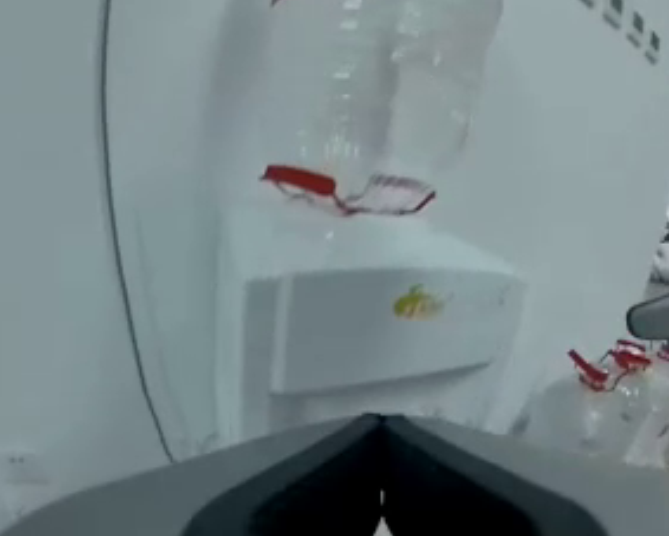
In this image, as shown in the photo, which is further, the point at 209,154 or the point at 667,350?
the point at 667,350

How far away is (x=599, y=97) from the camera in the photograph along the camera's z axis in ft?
2.307

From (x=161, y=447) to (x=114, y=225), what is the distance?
393 mm

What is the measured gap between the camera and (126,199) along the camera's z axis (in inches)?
16.94

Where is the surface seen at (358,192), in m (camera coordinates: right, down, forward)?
(0.023, -0.075, 0.347)

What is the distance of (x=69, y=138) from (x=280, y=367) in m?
0.387

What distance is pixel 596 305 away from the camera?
0.973m

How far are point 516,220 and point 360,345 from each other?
59.2 centimetres

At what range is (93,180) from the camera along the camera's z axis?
1.332 ft

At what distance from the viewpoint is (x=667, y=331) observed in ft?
0.603

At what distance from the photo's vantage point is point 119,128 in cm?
39.8

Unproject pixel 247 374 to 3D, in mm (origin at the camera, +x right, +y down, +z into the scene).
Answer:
(-67, 82, 267)

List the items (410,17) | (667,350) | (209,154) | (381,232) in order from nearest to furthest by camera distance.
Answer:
(410,17) → (381,232) → (209,154) → (667,350)

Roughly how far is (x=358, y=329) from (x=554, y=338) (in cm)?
90.2

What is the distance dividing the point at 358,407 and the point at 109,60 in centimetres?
50.0

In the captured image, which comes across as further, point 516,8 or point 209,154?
point 516,8

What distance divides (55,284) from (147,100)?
0.277 metres

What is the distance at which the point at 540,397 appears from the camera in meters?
0.933

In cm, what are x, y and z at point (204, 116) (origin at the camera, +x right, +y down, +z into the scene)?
(-17.4, -19.7, 43.5)

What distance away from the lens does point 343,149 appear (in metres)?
0.328

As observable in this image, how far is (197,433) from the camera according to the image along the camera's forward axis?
1.919 ft

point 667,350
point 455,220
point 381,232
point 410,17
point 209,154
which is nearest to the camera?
point 410,17

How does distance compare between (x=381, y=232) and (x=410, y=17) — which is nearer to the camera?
(x=410, y=17)
